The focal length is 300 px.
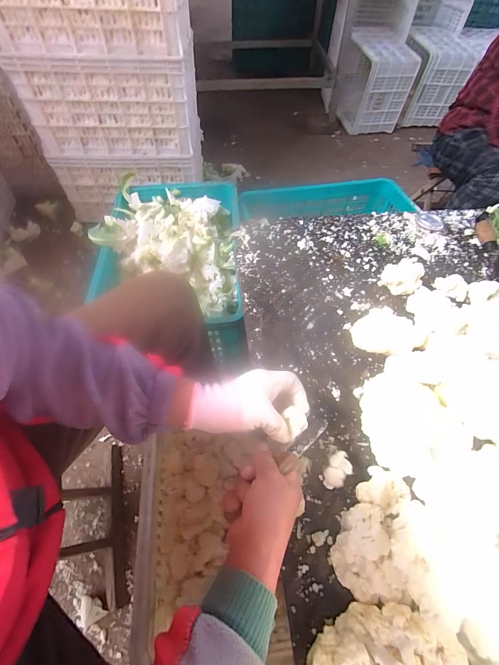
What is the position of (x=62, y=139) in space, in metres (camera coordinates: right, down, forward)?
(-0.621, -0.642, 1.004)

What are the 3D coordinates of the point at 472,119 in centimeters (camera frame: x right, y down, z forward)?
(72.2, -69.3, 98.1)

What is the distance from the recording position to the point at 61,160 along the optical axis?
1057 mm

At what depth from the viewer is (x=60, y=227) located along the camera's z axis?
1235mm

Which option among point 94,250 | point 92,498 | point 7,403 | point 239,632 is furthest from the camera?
point 94,250

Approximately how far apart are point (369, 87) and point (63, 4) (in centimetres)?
156.1

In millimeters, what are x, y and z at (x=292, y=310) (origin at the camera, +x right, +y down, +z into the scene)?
(80, -40, 557)

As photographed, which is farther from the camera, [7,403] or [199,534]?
[199,534]

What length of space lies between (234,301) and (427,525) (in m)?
0.663

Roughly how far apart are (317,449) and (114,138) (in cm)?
114.2

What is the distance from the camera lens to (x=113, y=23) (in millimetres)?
796

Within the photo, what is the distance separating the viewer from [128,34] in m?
0.815

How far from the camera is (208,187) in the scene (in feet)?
3.081

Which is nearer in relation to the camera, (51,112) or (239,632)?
(239,632)

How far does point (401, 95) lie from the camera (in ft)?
5.725

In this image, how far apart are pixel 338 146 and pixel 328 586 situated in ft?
6.842

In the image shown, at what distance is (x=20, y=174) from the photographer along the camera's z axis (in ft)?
4.204

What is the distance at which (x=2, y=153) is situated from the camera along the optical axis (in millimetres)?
1185

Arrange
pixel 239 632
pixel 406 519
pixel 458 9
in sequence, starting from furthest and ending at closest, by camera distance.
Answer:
1. pixel 458 9
2. pixel 406 519
3. pixel 239 632

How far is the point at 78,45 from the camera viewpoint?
83.0 cm

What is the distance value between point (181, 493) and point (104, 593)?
1.000ft

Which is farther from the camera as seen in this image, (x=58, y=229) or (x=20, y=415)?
(x=58, y=229)

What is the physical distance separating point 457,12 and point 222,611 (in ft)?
9.573
